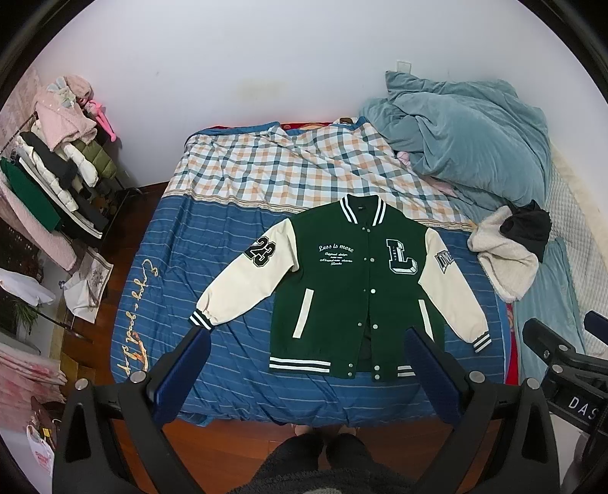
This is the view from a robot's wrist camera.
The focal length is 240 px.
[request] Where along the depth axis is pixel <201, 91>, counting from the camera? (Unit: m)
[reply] 0.986 meters
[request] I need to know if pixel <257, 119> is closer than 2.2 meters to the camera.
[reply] Yep
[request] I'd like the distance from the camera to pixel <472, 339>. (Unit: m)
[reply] 0.532 meters
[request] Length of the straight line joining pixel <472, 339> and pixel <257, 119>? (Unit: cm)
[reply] 143.6 centimeters
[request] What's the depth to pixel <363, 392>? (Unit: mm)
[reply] 511 millimeters
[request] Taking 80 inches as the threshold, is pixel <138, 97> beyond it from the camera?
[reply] Nope
